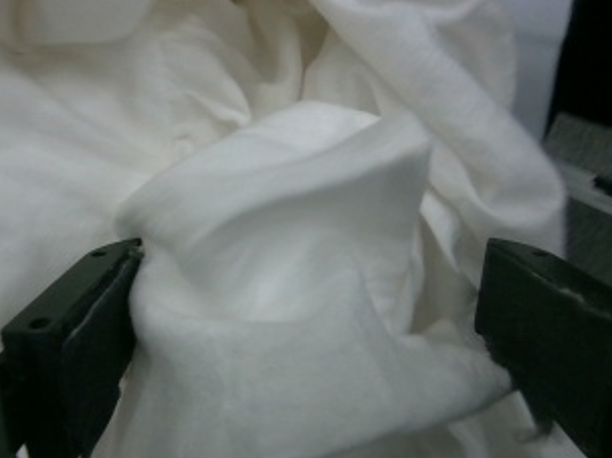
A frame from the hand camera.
Is point (518, 229) less than 10 in from the camera? (yes/no) Yes
the depth at point (134, 142)? 5.4 in
Tell me how far into the scene point (532, 116) sits, measured from the camera. 10.4 in
Estimate how far from the lens point (219, 273) is. 3.6 in
From where the camera sits, does point (154, 341) lie nearer than point (93, 99)? (yes/no) Yes
